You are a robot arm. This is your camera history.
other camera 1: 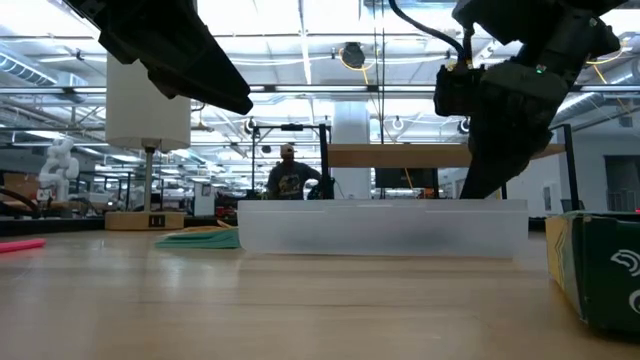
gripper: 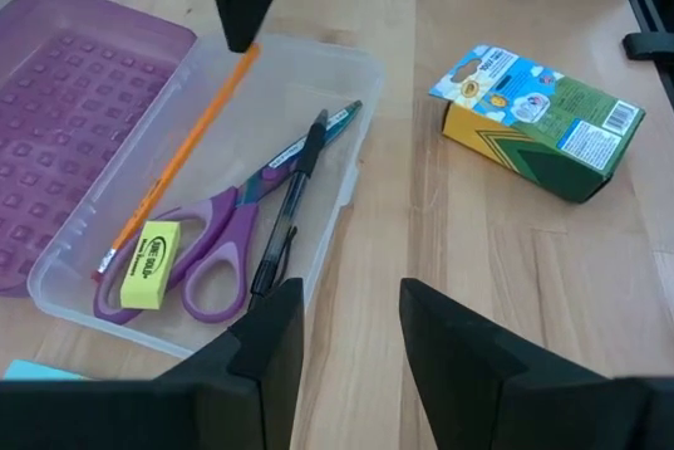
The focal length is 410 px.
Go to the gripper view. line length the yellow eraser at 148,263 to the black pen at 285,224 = 0.076 metres
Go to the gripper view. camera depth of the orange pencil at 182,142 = 0.272 metres
